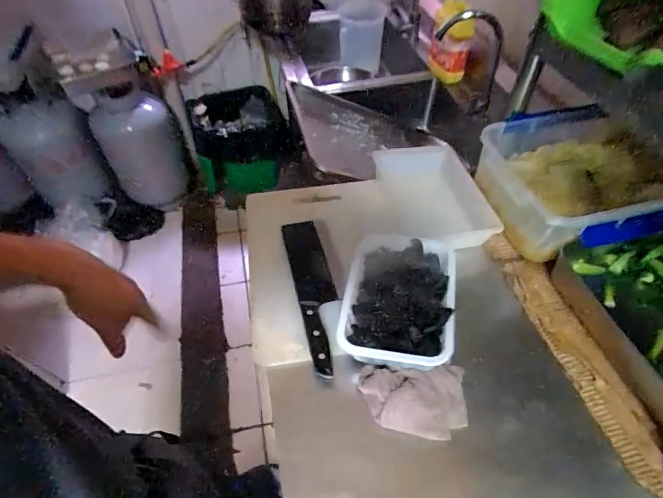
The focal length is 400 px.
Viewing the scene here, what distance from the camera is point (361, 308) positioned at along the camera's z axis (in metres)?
0.58

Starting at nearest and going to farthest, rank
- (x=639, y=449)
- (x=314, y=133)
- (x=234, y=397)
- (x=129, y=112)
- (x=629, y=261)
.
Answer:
(x=639, y=449) → (x=629, y=261) → (x=314, y=133) → (x=234, y=397) → (x=129, y=112)

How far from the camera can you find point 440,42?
1185 millimetres

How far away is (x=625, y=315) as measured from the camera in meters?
0.60

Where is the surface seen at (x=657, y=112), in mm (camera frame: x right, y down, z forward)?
(559, -234, 682)

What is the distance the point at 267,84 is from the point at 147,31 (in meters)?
0.51

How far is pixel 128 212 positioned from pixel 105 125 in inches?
14.99

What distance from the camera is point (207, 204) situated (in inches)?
73.85

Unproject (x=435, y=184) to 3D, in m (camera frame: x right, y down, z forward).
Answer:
(0.197, -0.122, 0.754)

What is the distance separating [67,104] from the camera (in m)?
1.52

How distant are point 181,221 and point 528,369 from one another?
5.424ft

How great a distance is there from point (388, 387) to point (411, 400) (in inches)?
1.36

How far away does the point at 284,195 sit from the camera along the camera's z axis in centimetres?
79.7

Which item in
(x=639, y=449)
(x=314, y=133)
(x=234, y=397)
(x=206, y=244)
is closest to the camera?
(x=639, y=449)

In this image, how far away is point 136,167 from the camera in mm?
1723

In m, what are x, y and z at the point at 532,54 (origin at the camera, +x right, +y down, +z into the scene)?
(0.335, -0.323, 0.663)

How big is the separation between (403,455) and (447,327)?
0.18 metres

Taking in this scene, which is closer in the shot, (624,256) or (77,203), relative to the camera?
(624,256)

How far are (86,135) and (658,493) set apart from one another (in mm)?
1937

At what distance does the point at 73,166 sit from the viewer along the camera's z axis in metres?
1.65

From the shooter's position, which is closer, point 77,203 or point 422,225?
point 422,225

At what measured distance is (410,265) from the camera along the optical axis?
1.958ft

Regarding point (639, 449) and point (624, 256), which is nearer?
point (639, 449)
